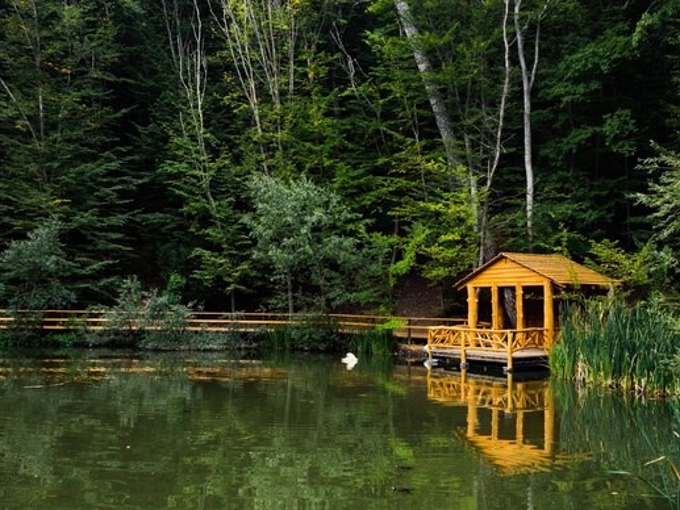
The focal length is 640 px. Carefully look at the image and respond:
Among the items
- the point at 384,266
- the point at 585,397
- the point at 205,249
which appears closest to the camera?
the point at 585,397

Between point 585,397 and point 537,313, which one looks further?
point 537,313

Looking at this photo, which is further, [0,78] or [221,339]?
[0,78]

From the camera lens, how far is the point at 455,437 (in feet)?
27.4

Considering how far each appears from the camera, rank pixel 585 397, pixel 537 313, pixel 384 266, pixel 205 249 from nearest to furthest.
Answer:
pixel 585 397, pixel 537 313, pixel 384 266, pixel 205 249

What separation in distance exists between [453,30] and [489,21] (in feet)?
7.84

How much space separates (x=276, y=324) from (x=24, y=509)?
1616cm

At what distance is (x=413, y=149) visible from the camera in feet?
73.2

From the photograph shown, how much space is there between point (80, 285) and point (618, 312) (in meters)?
18.2

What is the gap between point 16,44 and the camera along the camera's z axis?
25.8 m

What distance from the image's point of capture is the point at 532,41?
76.8 ft

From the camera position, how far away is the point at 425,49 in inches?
865

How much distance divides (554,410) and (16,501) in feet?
25.6

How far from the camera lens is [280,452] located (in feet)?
24.6

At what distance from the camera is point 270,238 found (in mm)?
21300

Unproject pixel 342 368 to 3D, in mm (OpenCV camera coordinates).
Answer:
(71, 2951, 16586)

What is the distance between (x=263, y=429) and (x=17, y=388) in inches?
238

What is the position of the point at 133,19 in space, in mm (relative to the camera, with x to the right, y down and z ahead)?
(-9375, -10725, 29510)

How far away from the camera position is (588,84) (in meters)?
19.6

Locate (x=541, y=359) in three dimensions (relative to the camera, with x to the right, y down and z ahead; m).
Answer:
(5.01, 2.60, 15.80)

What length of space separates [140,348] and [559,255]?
13.3 meters

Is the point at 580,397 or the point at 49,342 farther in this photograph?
the point at 49,342

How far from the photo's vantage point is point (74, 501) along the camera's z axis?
5.62m
